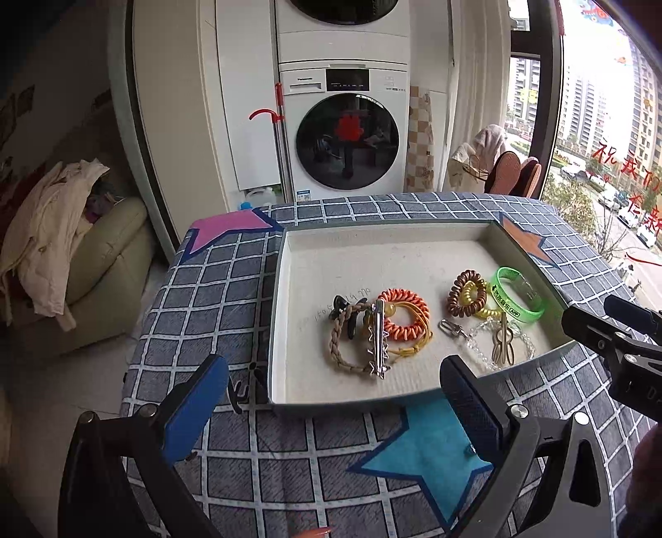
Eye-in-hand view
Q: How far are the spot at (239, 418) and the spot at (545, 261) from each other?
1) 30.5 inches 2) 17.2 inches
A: 2)
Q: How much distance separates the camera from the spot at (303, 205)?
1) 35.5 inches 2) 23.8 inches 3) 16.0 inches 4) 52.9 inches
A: 3)
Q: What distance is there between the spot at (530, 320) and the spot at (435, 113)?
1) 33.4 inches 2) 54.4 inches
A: 2)
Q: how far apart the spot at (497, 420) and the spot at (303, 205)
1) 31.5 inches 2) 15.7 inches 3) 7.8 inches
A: 2)
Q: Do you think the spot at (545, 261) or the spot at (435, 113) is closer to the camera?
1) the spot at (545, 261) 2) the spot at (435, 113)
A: 1)
